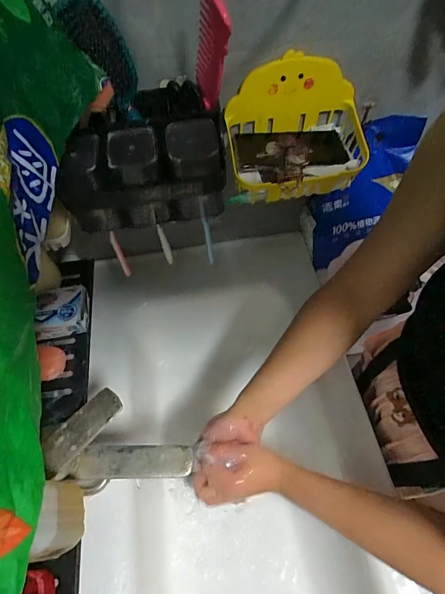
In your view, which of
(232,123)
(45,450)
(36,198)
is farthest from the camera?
(232,123)

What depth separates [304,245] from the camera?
720 millimetres

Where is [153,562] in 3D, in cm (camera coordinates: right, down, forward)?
(-11.1, 42.7, 56.9)

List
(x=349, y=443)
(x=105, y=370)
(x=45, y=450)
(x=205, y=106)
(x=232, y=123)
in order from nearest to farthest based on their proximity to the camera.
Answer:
1. (x=45, y=450)
2. (x=205, y=106)
3. (x=232, y=123)
4. (x=349, y=443)
5. (x=105, y=370)

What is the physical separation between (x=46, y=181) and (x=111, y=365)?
0.452 metres

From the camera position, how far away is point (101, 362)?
0.688m

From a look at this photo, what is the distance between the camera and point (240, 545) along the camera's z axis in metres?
0.593

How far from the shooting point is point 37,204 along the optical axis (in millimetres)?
301

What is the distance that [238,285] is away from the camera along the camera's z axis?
74.4 centimetres

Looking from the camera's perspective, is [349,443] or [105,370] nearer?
[349,443]

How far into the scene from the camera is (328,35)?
1.479 feet

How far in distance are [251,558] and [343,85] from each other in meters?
0.740

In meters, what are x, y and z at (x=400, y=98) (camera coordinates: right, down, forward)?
(0.265, -0.296, 0.525)

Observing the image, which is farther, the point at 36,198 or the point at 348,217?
the point at 348,217

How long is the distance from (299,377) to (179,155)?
32.1cm

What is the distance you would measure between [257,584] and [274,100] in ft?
2.400

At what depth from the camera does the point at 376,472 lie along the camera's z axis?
555 mm

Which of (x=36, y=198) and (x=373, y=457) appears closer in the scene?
(x=36, y=198)

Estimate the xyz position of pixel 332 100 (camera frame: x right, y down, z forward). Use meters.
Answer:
(0.159, -0.284, 0.512)

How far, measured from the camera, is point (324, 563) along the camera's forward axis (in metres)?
0.561

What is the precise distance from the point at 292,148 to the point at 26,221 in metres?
0.339

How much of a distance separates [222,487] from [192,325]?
13.69 inches

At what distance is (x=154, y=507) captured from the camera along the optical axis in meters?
0.617
